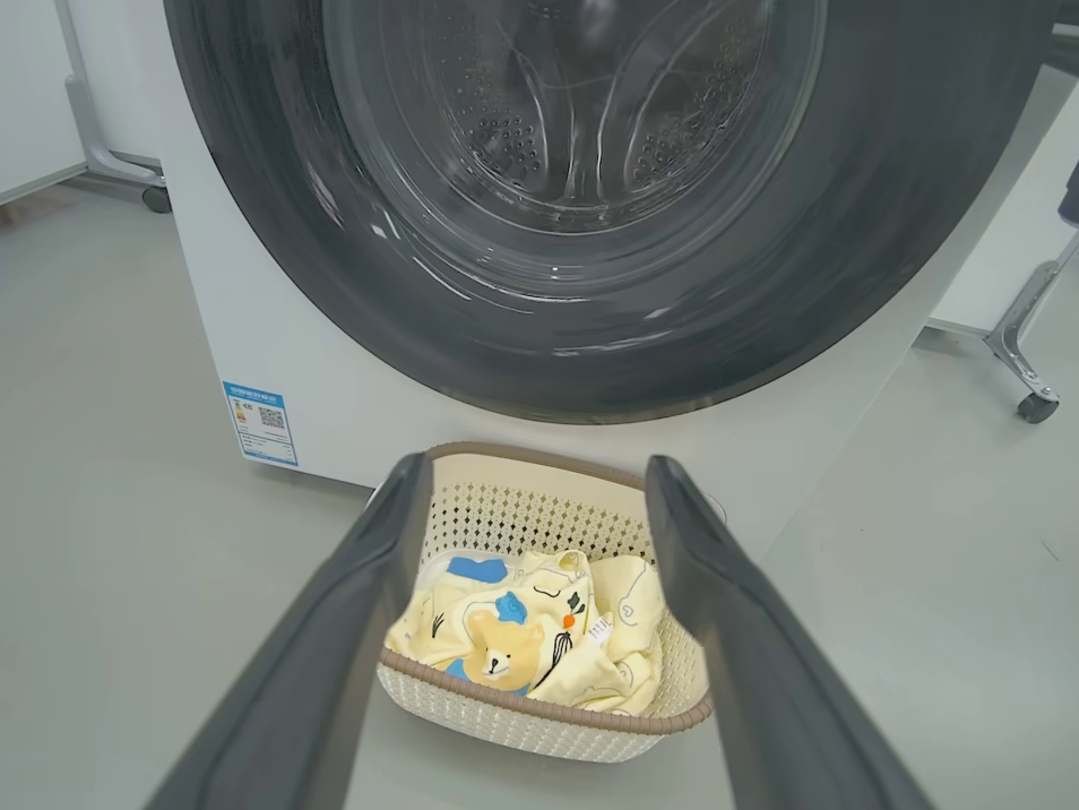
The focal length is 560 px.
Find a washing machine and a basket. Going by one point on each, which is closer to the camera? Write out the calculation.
Washing machine: at (569, 217), depth ≈ 42.9 cm
Basket: at (519, 500), depth ≈ 56.1 cm
Depths: 42.9 < 56.1
Closer to the camera: washing machine
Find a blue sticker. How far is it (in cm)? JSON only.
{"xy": [484, 570], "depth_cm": 57.1}
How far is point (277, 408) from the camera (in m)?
0.564
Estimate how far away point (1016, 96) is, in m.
0.261
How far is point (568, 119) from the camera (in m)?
0.393
